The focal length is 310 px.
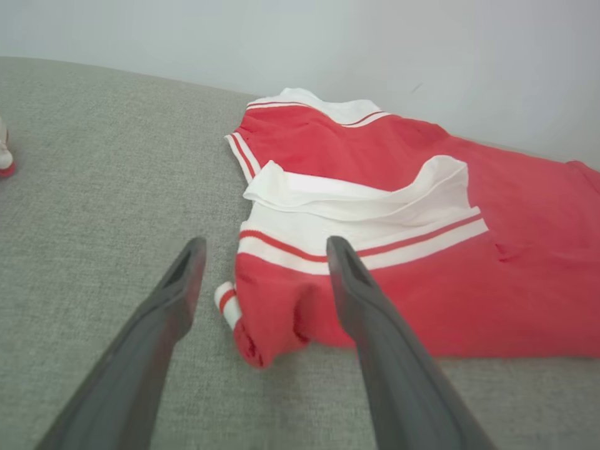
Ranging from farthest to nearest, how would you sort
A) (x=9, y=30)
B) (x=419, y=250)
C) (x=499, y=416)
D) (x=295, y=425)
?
(x=9, y=30) → (x=419, y=250) → (x=499, y=416) → (x=295, y=425)

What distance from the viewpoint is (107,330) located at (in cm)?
11.7

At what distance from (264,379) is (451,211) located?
0.155 meters

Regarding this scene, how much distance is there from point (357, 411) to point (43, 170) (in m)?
0.217

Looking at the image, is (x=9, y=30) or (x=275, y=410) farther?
(x=9, y=30)

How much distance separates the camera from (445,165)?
0.183m

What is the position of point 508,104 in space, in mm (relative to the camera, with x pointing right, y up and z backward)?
(350, 204, -546)

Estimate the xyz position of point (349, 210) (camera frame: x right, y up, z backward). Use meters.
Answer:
(0.030, 0.008, -0.188)

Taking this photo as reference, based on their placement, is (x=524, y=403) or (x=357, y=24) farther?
(x=357, y=24)

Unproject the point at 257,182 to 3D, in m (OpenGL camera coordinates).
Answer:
(-0.026, 0.025, -0.181)

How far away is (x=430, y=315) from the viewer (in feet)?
0.536

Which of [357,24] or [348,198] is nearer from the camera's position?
[348,198]

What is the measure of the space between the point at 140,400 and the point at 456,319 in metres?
0.156

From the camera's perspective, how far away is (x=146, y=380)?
6.0 cm

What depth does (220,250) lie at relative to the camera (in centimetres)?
16.0

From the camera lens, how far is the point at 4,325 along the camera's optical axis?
106mm

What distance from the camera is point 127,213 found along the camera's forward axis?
6.25 inches

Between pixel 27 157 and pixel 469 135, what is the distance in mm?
638

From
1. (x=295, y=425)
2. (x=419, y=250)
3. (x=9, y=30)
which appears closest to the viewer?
(x=295, y=425)

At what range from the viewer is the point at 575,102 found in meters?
0.556

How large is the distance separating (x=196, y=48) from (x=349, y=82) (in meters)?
0.234

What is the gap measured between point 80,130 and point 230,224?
137mm

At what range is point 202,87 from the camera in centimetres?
30.5
